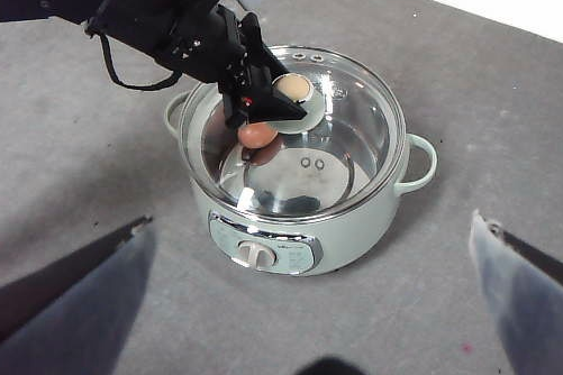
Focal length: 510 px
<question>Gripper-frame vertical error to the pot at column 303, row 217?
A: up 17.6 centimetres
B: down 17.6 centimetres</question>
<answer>B</answer>
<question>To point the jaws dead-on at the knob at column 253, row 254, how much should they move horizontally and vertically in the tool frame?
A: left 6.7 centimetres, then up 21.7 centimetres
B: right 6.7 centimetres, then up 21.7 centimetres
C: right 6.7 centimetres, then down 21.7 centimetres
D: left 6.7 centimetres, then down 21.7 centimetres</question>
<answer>D</answer>
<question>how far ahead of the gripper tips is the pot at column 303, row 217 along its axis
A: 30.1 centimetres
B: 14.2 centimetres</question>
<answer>A</answer>
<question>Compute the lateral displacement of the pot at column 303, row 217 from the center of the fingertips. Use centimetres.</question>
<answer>left 1.8 centimetres</answer>
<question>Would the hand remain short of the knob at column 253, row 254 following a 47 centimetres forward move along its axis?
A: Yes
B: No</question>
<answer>B</answer>
